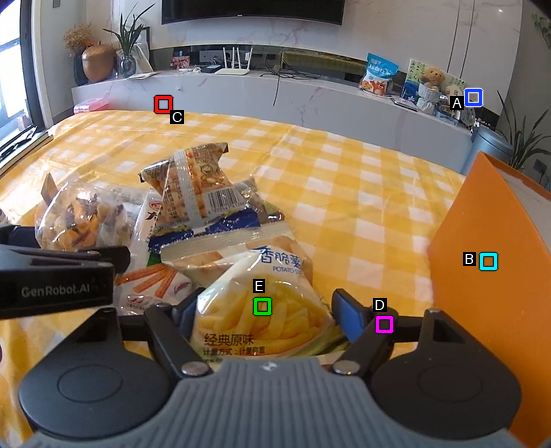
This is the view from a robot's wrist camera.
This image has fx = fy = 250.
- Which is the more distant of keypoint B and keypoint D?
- Keypoint B.
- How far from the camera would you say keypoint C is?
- Approximately 1497 mm.
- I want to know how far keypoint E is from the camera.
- Approximately 121 mm.
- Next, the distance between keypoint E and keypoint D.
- Approximately 60 mm.
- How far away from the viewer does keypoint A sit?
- Approximately 1079 mm.
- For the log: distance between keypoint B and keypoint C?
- Approximately 1858 mm.
